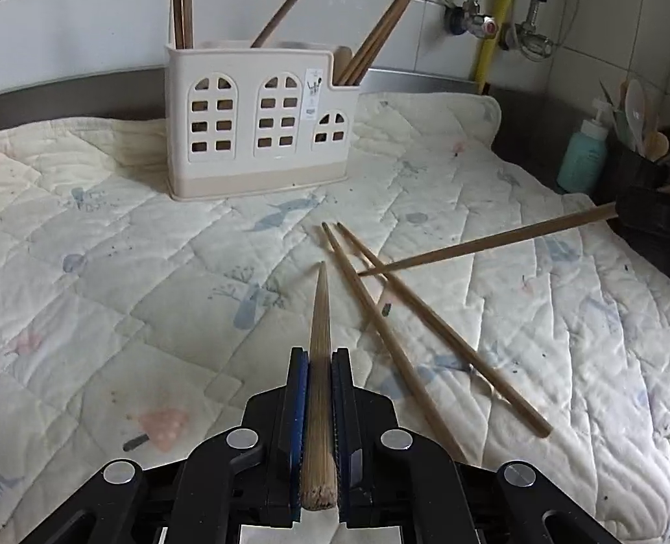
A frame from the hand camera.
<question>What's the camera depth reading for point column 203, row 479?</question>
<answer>Point column 203, row 479 appears at a camera distance of 6.6 cm.</answer>
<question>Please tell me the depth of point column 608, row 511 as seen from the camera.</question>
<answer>The z-distance from the camera to point column 608, row 511 is 15.2 cm.</answer>
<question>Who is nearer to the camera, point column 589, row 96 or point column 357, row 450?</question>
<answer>Looking at point column 589, row 96 and point column 357, row 450, the camera sits closer to point column 357, row 450.</answer>
